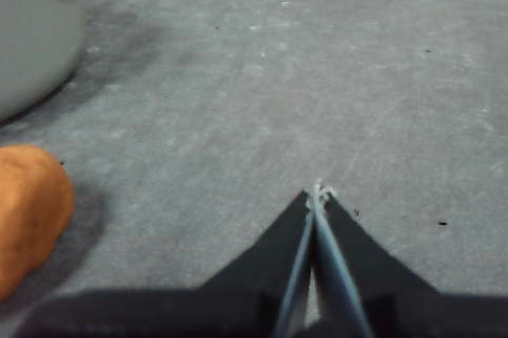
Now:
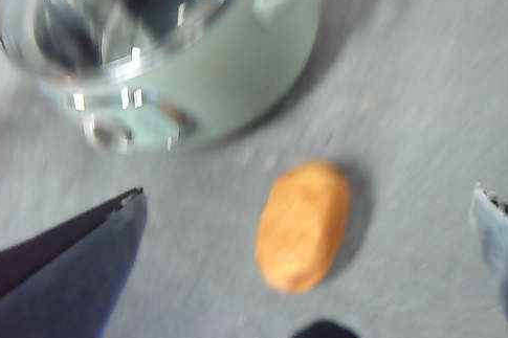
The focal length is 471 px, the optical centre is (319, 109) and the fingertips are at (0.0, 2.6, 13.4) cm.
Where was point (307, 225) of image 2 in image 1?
[0, 188]
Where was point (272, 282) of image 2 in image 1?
out of view
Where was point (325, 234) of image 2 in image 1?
[25, 204]
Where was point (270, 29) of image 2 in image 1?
out of view
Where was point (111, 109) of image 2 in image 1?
out of view
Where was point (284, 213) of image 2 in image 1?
out of view
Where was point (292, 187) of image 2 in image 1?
out of view
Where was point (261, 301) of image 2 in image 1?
out of view
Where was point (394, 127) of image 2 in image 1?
[148, 154]
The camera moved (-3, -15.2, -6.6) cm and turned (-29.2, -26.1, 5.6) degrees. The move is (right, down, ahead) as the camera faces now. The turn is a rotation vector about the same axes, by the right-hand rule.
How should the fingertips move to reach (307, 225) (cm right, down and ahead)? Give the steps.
Same point in image 1: (0, 188)
Lens distortion: small
Corrected for the turn = (0, 188) rotated by (29.2, 26.1, -5.6) degrees = (247, -38)
Parallax in y = -38 - 225 = -263 px
Pixels from centre = -38 - 109 = -147 px
Depth = (focal length * move down - pixels from centre * move ahead) / parallax = (471 * (-15.2) - (-147) * (-6.6)) / (-263) = (-7159.2 - 970.2) / (-263) = -8129.4 / (-263) = 30.9 cm
Right of the camera = (x - centre x) * depth / focal length = (307 - 319) * 30.9 / 471 = -0.8 cm
Down from the camera = (y - centre y) * depth / focal length = (225 - 109) * 30.9 / 471 = 7.6 cm
Offset = (right, down, depth) - fingertips = (-0.8, 7.6, 30.9) - (0.0, 2.6, 13.4) = (-0.8, 5.0, 17.5) cm
Would the fingertips close on that exact spot? no
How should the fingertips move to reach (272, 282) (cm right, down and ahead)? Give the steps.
Same point in image 1: out of view, so can't triangulate
Depth by eye ≈ 31.6 cm
Right of the camera = (x - centre x) * depth / focal length = (272 - 319) * 31.6 / 471 = -3.2 cm
Down from the camera = (y - centre y) * depth / focal length = (282 - 109) * 31.6 / 471 = 11.6 cm
Offset = (right, down, depth) - fingertips = (-3.2, 11.6, 31.6) - (0.0, 2.6, 13.4) = (-3.2, 9.0, 18.2) cm
Would the fingertips close on that exact spot? no
